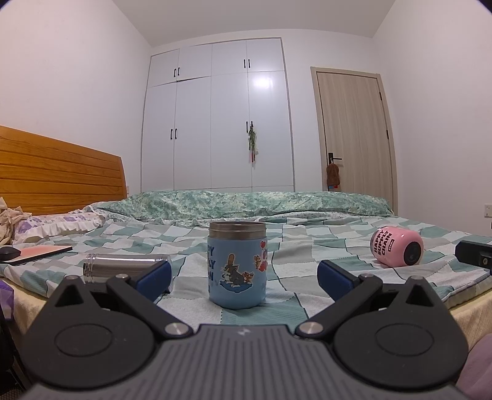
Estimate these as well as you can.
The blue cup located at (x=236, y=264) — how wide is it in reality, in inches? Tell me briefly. Around 3.0 inches across.
